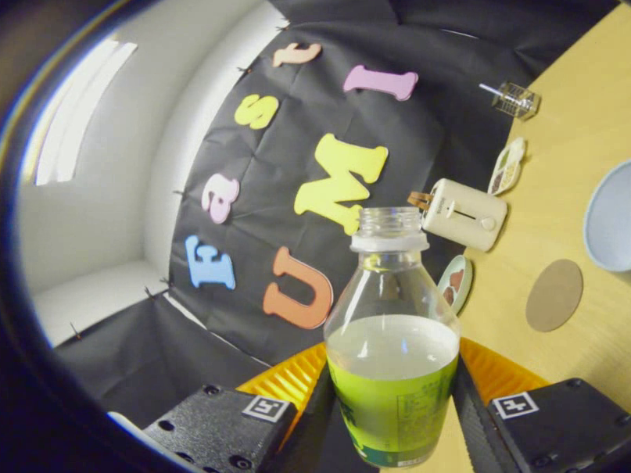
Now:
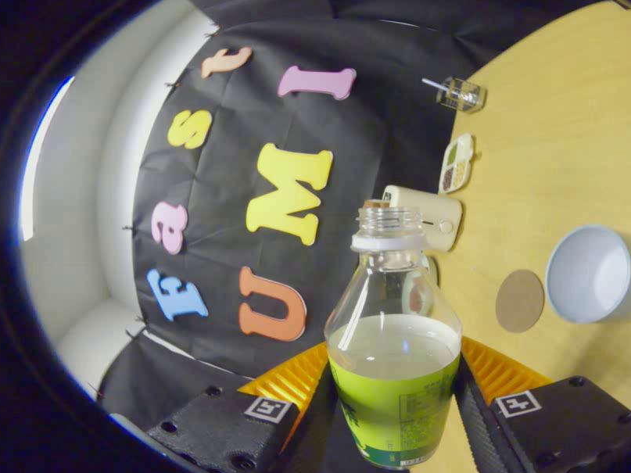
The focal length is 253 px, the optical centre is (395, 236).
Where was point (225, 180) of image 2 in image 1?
[282, 161]
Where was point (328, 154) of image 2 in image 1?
[383, 150]
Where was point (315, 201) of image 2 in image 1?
[364, 193]
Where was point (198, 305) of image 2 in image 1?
[228, 277]
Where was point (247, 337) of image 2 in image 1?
[266, 317]
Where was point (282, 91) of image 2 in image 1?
[347, 87]
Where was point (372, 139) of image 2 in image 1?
[429, 139]
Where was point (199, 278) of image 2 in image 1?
[236, 251]
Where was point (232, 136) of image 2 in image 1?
[295, 123]
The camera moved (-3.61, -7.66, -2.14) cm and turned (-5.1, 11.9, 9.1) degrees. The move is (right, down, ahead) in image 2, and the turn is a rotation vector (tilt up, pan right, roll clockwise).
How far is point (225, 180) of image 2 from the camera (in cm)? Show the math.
Same point in image 1: (282, 161)
Lens distortion: too large to triangulate
Depth by eye ~ 76.9 cm
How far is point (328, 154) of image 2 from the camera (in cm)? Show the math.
Same point in image 1: (383, 150)
Lens distortion: too large to triangulate
Depth by eye ~ 77.3 cm
